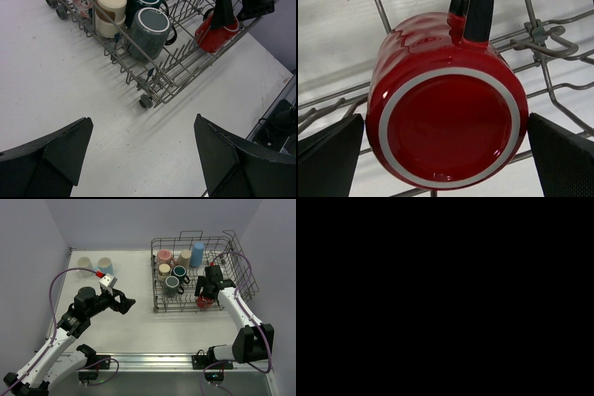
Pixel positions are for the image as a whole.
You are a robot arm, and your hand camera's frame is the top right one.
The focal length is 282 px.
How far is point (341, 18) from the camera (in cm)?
24.5
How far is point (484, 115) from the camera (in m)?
0.137
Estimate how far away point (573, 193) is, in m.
0.092
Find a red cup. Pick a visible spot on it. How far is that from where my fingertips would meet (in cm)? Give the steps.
Where the fingertips would meet: pixel (443, 114), depth ≈ 14.9 cm
Red cup: pixel (447, 111), depth ≈ 13.5 cm
Ahead = object depth - fingertip depth = 13.5 - 14.9 = -1.4 cm
Right of the fingertips ≈ 0.2 cm
Down from the fingertips ≈ -0.3 cm
Straight-line distance = sqrt(ahead^2 + right^2 + down^2) = sqrt((-1.4)^2 + 0.2^2 + (-0.3)^2) = 1.4 cm
